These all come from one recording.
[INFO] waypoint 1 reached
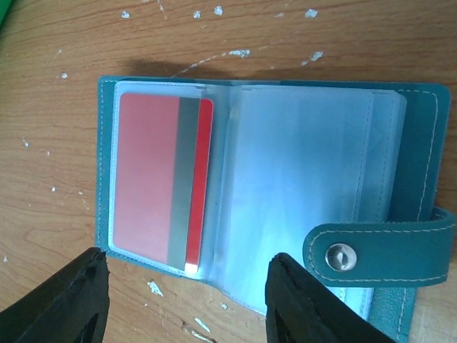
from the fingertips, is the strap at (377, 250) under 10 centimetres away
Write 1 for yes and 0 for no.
1

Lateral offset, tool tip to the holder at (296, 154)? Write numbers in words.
Four centimetres to the right

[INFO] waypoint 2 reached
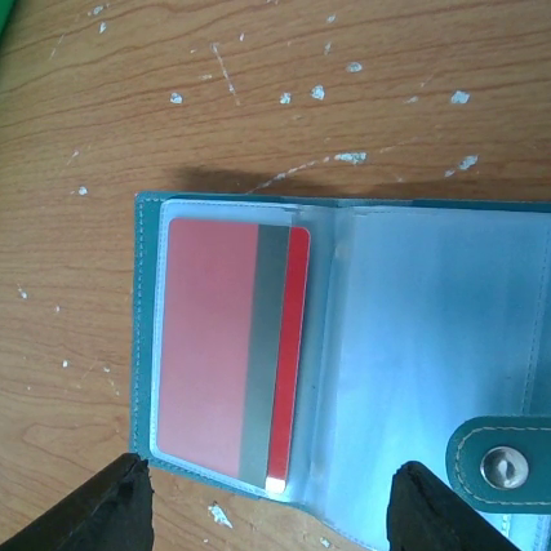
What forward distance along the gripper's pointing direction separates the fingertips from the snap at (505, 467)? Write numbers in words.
One centimetre

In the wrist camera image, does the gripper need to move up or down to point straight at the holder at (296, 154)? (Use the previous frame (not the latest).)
Up

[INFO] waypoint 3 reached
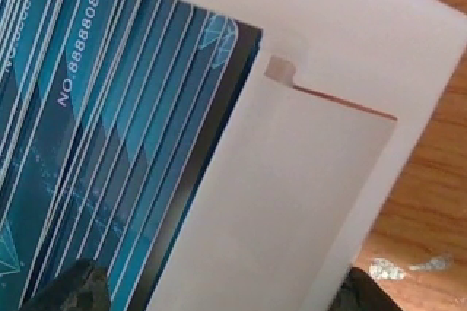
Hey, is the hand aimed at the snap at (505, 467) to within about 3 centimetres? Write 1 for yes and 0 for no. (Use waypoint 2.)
0

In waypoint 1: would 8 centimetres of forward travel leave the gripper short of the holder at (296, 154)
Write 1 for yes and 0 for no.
0

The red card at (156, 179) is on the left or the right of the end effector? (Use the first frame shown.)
Left

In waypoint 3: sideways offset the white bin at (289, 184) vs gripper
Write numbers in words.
One centimetre to the right

